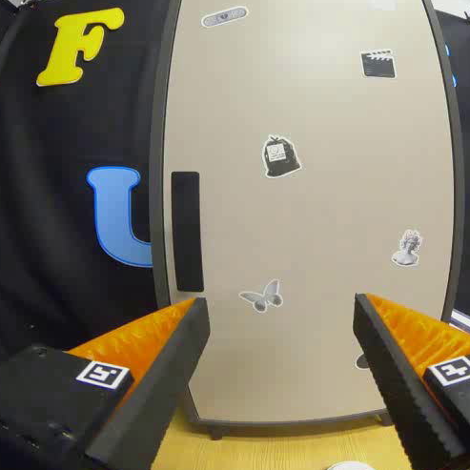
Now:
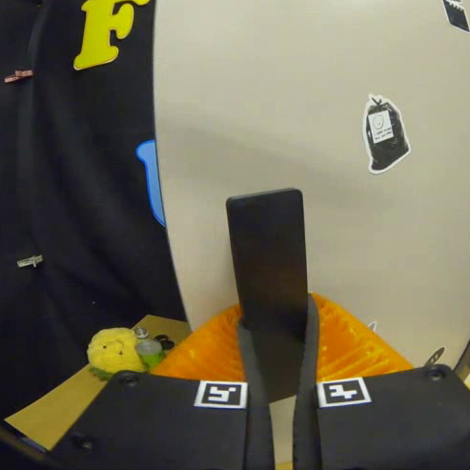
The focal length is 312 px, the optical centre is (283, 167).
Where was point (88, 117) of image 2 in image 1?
[42, 135]
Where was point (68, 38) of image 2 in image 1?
[36, 52]
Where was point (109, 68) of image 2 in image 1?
[70, 88]
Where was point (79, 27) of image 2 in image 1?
[49, 42]
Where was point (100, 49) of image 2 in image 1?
[65, 68]
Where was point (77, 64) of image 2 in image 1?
[40, 80]
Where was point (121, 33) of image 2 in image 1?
[88, 55]
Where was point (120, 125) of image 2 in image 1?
[72, 149]
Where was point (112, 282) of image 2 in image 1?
[49, 308]
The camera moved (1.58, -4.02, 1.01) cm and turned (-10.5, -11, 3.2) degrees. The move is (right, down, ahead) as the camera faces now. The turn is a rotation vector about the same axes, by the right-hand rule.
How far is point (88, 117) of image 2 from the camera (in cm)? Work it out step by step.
Match in image 1: (42, 135)
Lens distortion: too large to triangulate
Estimated depth ≈ 80.2 cm
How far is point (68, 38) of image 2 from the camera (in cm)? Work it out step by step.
Match in image 1: (36, 52)
Lens distortion: too large to triangulate
Estimated depth ≈ 77.8 cm
